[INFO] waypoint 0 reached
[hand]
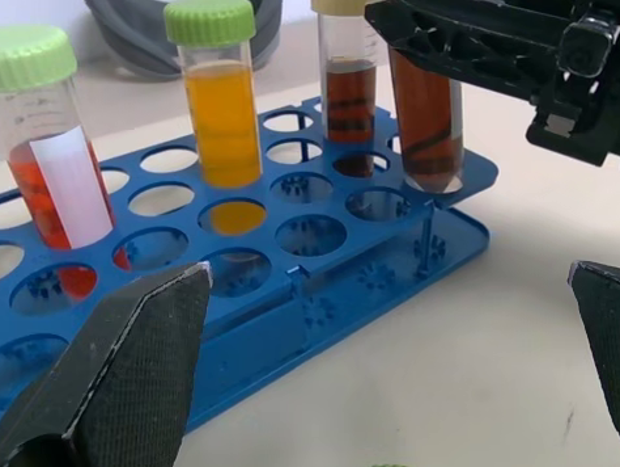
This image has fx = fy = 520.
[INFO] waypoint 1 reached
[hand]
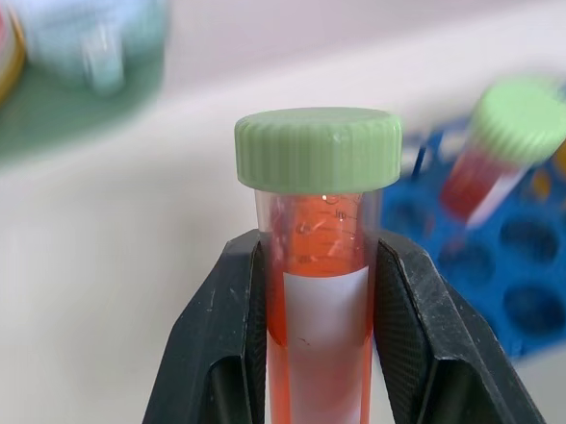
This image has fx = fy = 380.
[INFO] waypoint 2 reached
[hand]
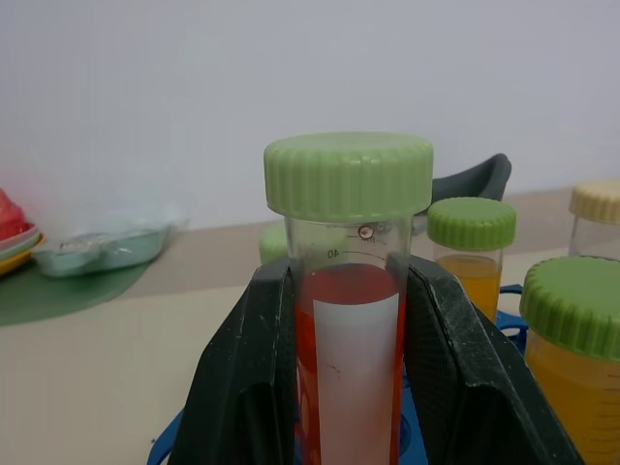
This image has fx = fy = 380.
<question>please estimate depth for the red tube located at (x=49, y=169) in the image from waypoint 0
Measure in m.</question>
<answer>0.19 meters.</answer>
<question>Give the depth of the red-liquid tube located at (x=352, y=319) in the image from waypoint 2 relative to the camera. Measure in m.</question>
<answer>0.08 meters.</answer>
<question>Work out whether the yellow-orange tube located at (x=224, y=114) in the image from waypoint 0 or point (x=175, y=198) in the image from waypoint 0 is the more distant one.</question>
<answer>Point (x=175, y=198) in the image from waypoint 0.</answer>
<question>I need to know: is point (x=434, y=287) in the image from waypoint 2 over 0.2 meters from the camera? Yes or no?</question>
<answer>No.</answer>
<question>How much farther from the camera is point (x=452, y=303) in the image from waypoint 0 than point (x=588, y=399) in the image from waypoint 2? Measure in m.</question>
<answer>0.14 meters.</answer>
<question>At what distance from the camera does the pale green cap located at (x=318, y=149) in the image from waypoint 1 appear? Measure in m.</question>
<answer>0.07 meters.</answer>
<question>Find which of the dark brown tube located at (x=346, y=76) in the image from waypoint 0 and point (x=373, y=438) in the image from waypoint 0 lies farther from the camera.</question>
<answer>The dark brown tube located at (x=346, y=76) in the image from waypoint 0.</answer>
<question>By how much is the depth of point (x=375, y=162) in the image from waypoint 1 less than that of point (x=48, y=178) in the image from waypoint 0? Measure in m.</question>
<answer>0.12 meters.</answer>
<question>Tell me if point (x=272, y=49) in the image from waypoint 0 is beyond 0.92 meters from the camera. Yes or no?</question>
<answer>No.</answer>
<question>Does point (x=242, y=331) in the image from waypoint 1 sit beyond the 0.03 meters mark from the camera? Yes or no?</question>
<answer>Yes.</answer>
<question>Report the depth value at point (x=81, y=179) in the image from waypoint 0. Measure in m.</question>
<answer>0.20 meters.</answer>
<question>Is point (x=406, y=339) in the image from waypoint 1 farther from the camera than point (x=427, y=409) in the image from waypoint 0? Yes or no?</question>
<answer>No.</answer>
